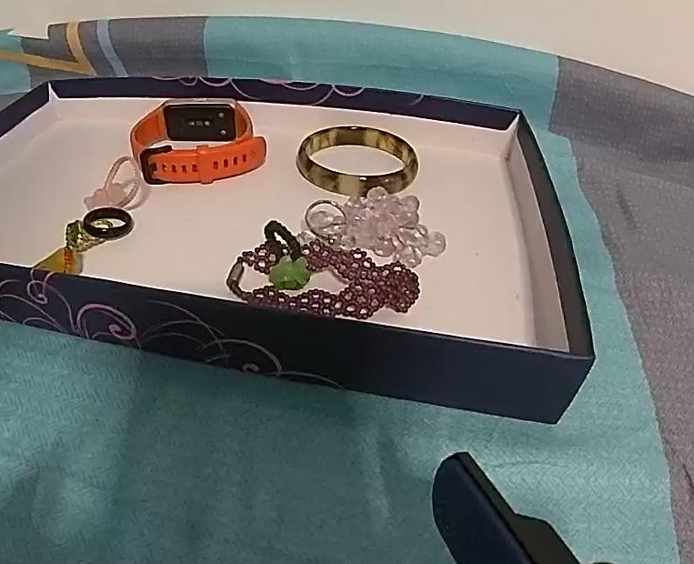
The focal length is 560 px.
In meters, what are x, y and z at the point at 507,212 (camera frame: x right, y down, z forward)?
(0.080, -0.034, 0.267)

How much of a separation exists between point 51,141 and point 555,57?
1.121 feet

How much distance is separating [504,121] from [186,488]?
252 millimetres

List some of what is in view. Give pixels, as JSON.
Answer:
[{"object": "pale pink cord", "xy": [120, 181]}, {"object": "orange smartwatch", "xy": [200, 145]}, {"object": "tortoiseshell bangle", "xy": [357, 160]}, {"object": "purple beaded bracelet", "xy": [336, 286]}, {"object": "black ring", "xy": [106, 224]}, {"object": "clear bead bracelet", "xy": [387, 222]}]

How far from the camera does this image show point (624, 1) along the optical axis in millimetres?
327

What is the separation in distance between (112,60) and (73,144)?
13.4 centimetres

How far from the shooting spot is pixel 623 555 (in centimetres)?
13.7

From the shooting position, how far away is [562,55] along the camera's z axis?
360 millimetres

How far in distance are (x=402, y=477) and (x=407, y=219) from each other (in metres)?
0.114

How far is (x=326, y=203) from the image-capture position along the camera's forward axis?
0.842 feet

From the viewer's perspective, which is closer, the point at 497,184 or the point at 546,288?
the point at 546,288

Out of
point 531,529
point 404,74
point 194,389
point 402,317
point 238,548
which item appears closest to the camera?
point 531,529

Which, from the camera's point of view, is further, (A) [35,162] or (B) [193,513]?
(A) [35,162]

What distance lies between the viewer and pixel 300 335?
16.3 cm

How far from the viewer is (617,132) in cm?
36.5

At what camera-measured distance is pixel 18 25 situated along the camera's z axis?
1.284 feet

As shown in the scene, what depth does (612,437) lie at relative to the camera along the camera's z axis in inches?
6.69

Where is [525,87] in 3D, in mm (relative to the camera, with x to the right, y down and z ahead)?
(130, -133, 362)
